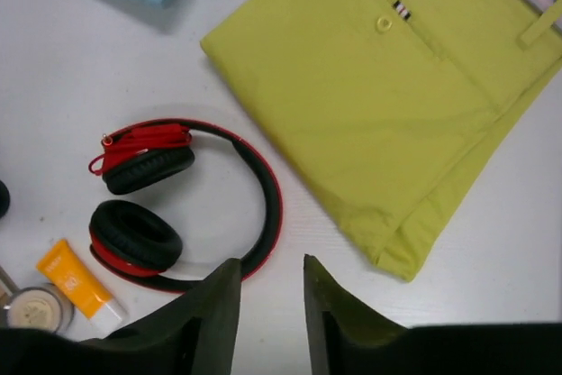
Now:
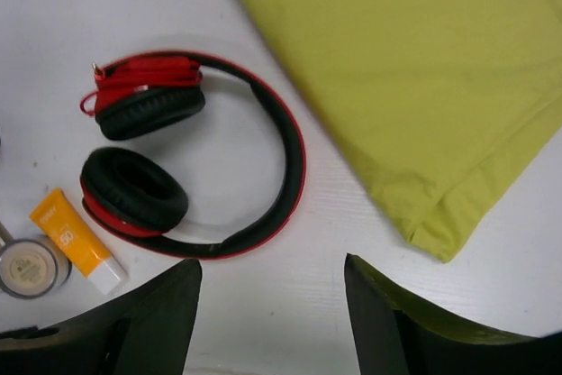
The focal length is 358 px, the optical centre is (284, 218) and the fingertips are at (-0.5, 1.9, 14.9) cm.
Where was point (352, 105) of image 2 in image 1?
[317, 155]
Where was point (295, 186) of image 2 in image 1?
[275, 223]
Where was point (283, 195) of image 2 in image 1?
[265, 232]
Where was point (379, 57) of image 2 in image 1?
[336, 115]
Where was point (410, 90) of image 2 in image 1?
[363, 140]
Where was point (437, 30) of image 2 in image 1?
[380, 92]
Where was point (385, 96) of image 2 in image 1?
[344, 146]
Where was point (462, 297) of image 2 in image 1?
[427, 312]
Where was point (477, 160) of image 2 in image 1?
[424, 193]
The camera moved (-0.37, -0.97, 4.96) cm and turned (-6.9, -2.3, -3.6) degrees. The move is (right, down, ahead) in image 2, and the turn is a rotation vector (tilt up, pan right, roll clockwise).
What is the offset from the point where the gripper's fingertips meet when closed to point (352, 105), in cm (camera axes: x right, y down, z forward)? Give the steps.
Match in image 1: (317, 155)
Lens distortion: small
Corrected for the turn = (317, 155) rotated by (6.9, 2.3, 3.6) degrees = (338, 112)
Shift in x = 338 - 352 = -14 px
Pixels from centre = 338 - 284 = 54 px
Depth = (focal length · move right - pixels from centre · move ahead) / shift = (358 · (-0.37) - 54 · 4.96) / (-14) = (-132.46 - 267.84) / (-14) = -400.3 / (-14) = 28.6 cm
Right of the camera = (x - centre x) · depth / focal length = (352 - 284) · 28.6 / 358 = 5.4 cm
Down from the camera = (y - centre y) · depth / focal length = (105 - 218) · 28.6 / 358 = -9.0 cm
Offset = (right, down, depth) - fingertips = (5.4, -9.0, 28.6) - (-0.5, 1.9, 14.9) = (5.9, -10.9, 13.7) cm
Would closing now pinch that exact spot? no
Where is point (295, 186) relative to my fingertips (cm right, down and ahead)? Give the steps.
Match in image 1: (275, 223)
Lens distortion: small
Corrected for the turn = (275, 223) rotated by (6.9, 2.3, 3.6) degrees = (290, 180)
Shift in y = 180 - 186 = -6 px, too small to triangulate
Depth ≈ 29.6 cm
Right of the camera = (x - centre x) · depth / focal length = (295 - 284) · 29.6 / 358 = 0.9 cm
Down from the camera = (y - centre y) · depth / focal length = (186 - 218) · 29.6 / 358 = -2.6 cm
Offset = (right, down, depth) - fingertips = (0.9, -2.6, 29.6) - (-0.5, 1.9, 14.9) = (1.4, -4.5, 14.7) cm
Would closing now pinch that exact spot? no
